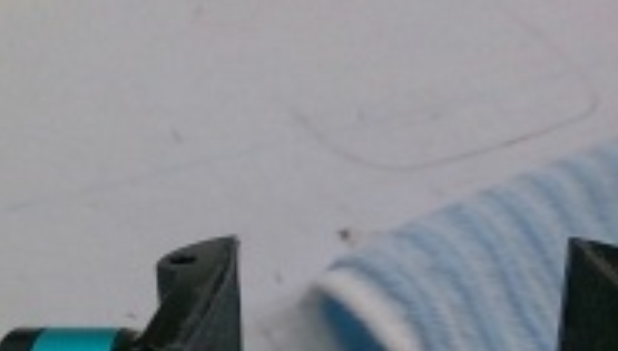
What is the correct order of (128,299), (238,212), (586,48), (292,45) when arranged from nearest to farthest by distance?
1. (128,299)
2. (238,212)
3. (292,45)
4. (586,48)

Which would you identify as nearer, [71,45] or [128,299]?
[128,299]

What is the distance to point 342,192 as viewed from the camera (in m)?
0.22

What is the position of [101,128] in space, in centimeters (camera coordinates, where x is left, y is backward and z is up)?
(5.9, -21.0, 1.3)

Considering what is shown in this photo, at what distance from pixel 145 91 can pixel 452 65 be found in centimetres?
12.7

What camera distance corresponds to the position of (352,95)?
258 mm

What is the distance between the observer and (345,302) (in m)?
0.18

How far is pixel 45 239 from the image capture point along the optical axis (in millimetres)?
175

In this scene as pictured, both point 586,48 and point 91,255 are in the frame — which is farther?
point 586,48

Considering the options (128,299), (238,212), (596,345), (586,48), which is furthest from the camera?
(586,48)

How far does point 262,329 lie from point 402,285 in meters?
0.04

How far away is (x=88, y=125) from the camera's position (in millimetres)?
210

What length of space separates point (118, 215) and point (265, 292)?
0.140 ft

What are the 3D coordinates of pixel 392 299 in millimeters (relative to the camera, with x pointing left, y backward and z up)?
(-21, -178, -31)

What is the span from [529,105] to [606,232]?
7.1cm

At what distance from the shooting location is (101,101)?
21.8cm

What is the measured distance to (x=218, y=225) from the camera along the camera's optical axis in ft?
0.64

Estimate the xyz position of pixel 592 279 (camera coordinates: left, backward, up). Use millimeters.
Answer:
(-37, -93, -14)

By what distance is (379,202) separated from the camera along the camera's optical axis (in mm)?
219

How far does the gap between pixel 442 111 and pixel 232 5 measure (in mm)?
87

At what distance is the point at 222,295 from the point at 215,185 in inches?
4.60

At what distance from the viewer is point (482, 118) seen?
0.27 metres

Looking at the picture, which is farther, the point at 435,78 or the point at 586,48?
the point at 586,48
